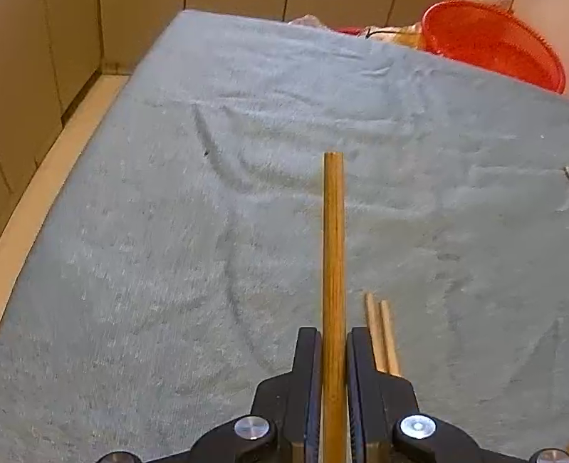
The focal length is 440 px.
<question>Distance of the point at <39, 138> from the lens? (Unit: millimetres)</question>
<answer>Roughly 1258 mm.</answer>
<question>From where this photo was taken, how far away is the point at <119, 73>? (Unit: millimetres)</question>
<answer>Roughly 1658 mm.</answer>
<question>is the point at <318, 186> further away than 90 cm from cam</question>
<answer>No.</answer>
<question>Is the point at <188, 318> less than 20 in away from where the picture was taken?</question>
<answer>Yes.</answer>
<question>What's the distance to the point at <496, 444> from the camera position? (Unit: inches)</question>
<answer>Roughly 9.2 in.</answer>
